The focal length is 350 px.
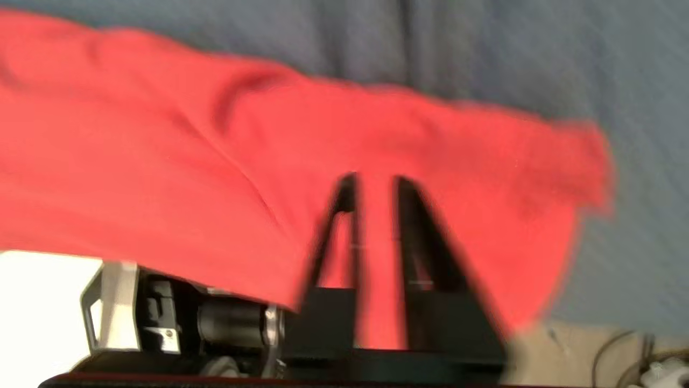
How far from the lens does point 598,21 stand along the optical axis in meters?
0.13

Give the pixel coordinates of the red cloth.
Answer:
[215,161]

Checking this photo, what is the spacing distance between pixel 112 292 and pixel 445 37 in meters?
0.72

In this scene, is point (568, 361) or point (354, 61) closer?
point (354, 61)

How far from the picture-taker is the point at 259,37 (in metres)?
0.16

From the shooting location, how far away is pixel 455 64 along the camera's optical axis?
147 millimetres

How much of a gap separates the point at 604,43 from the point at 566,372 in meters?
0.99

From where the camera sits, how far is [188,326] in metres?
0.69

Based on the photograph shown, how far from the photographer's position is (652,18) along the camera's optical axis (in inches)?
5.20

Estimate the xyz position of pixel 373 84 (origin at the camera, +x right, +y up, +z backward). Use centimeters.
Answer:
(1.3, 5.1, -15.8)

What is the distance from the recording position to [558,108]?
14.5 centimetres

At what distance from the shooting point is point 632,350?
82.3cm

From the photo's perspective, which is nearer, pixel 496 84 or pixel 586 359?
pixel 496 84

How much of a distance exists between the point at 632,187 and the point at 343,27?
147 millimetres

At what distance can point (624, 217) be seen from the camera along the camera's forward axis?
160mm

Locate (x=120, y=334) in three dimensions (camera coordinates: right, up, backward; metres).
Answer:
(-0.429, -0.263, -0.665)

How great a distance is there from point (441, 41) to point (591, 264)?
0.433 feet

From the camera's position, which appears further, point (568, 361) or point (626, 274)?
point (568, 361)
